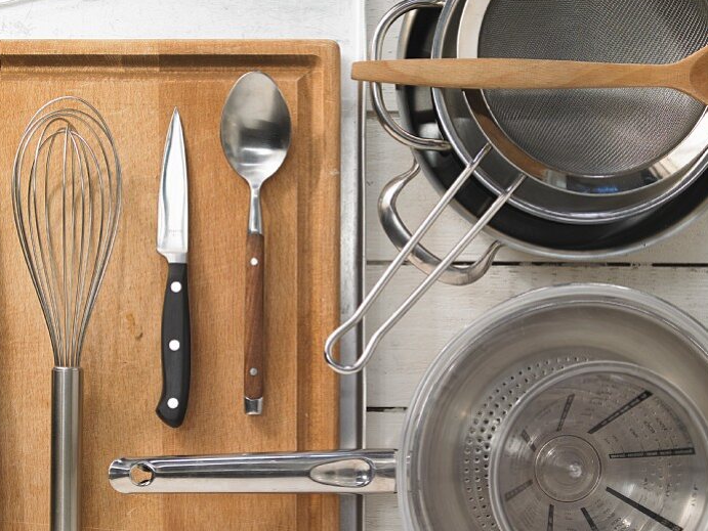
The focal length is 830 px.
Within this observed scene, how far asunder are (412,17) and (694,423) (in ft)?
0.96

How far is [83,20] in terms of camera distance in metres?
0.54

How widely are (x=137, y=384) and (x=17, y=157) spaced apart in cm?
17

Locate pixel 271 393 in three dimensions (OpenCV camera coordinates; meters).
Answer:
(-0.05, 0.08, 0.53)

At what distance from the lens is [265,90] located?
1.72 feet

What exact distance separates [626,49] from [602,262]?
0.14 metres

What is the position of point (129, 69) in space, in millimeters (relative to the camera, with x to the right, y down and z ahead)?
(-146, -128, 533)

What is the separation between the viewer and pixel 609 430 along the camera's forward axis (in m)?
0.51

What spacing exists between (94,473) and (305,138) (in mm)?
253

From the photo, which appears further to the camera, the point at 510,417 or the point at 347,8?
the point at 347,8

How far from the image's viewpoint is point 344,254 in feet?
1.77

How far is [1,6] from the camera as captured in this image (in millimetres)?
538

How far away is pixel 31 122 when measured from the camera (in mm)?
529

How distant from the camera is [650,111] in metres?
0.51

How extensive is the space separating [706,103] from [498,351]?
19cm

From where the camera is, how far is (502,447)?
0.46 m

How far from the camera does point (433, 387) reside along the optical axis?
493 mm

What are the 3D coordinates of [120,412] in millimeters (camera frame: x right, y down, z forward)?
(-150, 94, 528)

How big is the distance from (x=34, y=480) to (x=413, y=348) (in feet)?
0.85

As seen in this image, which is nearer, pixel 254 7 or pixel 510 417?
pixel 510 417
